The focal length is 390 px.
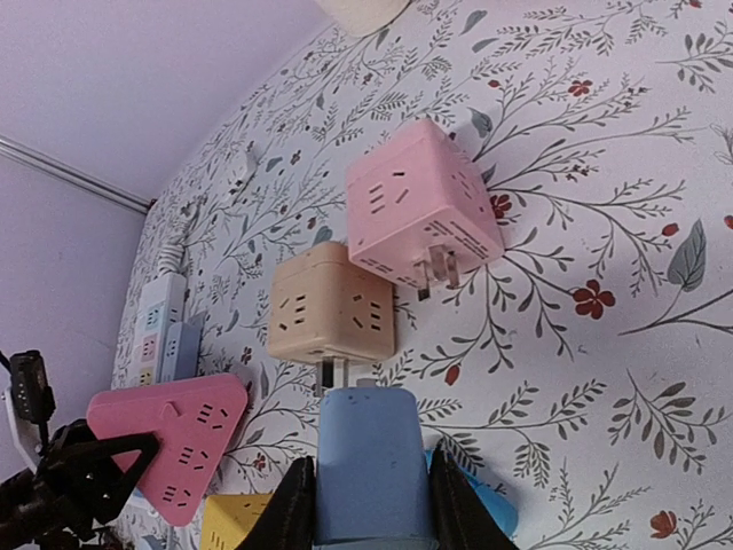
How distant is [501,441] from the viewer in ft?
0.537

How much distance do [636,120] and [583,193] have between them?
5.2 centimetres

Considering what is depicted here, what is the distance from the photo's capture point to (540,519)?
137mm

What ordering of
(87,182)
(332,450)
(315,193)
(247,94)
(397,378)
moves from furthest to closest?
(87,182) > (247,94) > (315,193) > (397,378) > (332,450)

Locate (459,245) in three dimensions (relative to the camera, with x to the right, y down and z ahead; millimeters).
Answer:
(43, -13, 182)

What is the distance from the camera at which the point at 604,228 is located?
161 mm

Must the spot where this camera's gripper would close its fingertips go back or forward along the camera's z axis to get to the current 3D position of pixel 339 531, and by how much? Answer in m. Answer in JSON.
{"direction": "back", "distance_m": 0.024}

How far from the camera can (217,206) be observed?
494mm

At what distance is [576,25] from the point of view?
0.200 meters

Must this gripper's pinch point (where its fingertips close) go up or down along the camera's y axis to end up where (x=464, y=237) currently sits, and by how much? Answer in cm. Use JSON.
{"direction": "up", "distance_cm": 6.8}

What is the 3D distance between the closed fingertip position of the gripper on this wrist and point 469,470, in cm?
9.9

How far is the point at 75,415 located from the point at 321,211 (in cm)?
74.2

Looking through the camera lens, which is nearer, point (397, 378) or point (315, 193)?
point (397, 378)

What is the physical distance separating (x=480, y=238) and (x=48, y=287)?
89.5 centimetres

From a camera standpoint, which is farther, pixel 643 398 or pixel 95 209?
pixel 95 209

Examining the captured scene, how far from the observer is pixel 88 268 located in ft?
2.443

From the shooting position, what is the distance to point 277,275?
22.6 cm

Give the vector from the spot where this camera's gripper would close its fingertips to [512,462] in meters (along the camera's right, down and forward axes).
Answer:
(0.064, 0.034, 0.063)

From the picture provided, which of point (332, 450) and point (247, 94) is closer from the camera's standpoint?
point (332, 450)

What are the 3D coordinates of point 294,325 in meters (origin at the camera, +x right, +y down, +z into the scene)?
(-0.038, 0.027, 0.200)

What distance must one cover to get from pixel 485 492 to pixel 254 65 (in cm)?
64.0

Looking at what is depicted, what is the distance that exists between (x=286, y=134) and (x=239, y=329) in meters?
0.223

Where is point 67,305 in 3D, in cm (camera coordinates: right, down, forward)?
(-66.5, 7.1, 68.2)

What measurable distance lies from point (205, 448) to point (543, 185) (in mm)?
304

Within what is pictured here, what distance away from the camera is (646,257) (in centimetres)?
14.4

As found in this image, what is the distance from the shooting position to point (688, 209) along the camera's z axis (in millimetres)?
133

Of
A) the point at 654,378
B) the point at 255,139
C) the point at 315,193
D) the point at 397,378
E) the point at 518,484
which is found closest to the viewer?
the point at 654,378
